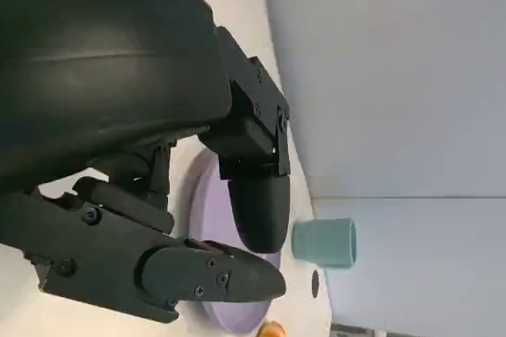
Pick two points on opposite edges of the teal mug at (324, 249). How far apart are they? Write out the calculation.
Real span ≈ 7.8 cm
Endpoints: (324, 220), (324, 267)
Span in the image = 267 − 220 = 47 px
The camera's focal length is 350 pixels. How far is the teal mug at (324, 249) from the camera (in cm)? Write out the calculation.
Depth = focal length × real span / span in the image = 350 × 7.8 / 47 = 58.1 cm
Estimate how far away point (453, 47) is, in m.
0.459
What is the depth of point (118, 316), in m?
0.242
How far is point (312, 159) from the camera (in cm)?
65.1
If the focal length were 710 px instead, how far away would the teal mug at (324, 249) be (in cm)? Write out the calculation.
Depth = focal length × real span / span in the image = 710 × 7.8 / 47 = 117.8 cm
